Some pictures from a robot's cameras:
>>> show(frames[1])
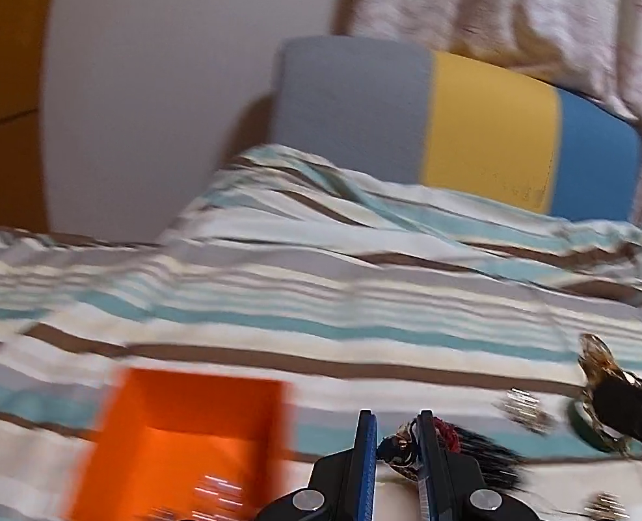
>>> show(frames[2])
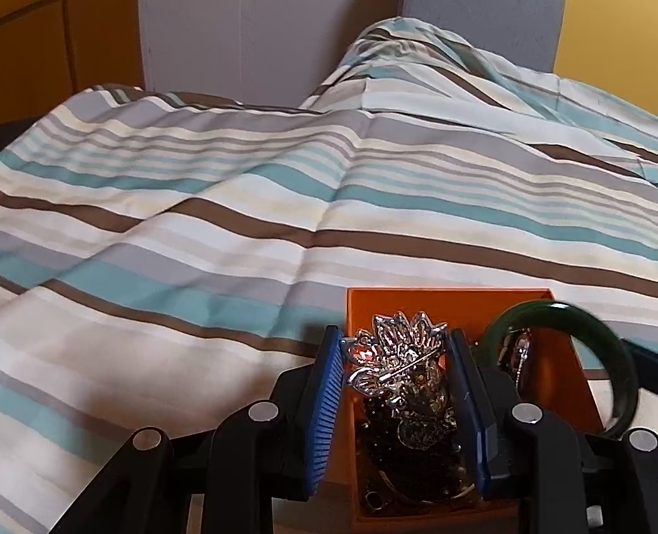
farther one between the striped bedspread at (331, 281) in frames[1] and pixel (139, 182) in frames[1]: pixel (139, 182) in frames[1]
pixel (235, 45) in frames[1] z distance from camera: 43.9 in
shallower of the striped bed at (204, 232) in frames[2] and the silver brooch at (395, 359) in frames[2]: the silver brooch
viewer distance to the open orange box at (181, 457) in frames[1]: 8.5 in
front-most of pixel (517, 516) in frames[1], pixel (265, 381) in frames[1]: pixel (517, 516) in frames[1]
